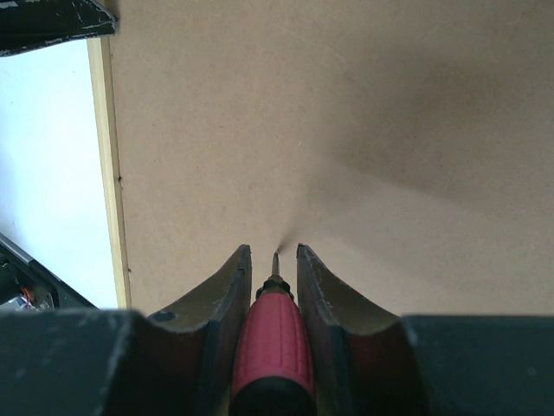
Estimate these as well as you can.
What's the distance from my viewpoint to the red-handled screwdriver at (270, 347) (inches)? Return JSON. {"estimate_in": 3.4}
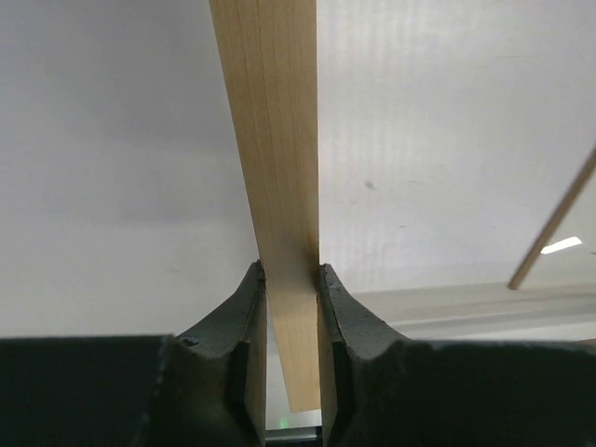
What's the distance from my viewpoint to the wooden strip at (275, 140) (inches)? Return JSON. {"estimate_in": 4.1}
